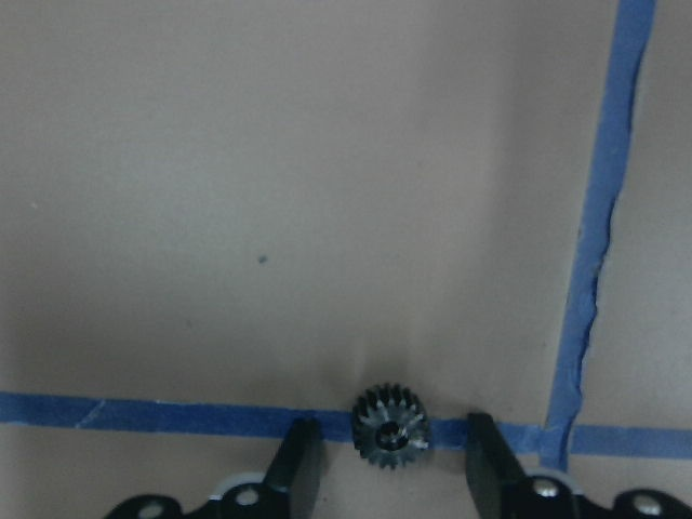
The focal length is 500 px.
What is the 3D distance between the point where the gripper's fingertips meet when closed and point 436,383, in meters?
0.027

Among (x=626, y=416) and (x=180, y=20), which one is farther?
(x=626, y=416)

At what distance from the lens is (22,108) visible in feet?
0.433

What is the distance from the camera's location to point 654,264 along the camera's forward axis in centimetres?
14.4

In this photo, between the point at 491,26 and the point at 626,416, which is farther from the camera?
the point at 626,416

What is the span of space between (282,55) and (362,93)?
0.075 feet

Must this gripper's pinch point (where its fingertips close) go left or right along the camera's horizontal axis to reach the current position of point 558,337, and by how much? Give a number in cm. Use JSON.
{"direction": "right", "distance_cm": 4.9}

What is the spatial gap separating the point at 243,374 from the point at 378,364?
40 mm

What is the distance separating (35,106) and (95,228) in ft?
0.115

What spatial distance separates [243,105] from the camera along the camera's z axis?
133 millimetres

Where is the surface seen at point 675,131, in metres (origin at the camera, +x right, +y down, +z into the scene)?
(0.089, -0.036, 0.137)

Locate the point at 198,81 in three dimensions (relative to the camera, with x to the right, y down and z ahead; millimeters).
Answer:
(-40, -47, 132)

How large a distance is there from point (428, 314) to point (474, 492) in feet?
0.163

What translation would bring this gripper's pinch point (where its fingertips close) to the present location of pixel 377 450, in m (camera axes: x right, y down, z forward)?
(-0.004, -0.005, -0.020)

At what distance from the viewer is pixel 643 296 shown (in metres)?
0.146

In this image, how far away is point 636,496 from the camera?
0.319 feet

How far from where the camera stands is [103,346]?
145 millimetres

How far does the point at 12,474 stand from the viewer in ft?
0.501

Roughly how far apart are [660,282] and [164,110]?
14.7 centimetres

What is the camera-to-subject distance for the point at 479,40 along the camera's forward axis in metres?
0.131

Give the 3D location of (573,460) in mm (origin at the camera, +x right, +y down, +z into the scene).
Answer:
(70, 62, 156)

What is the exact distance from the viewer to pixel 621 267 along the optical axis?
5.67 inches

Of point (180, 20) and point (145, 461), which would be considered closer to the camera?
point (180, 20)

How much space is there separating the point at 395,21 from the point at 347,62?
0.016 metres
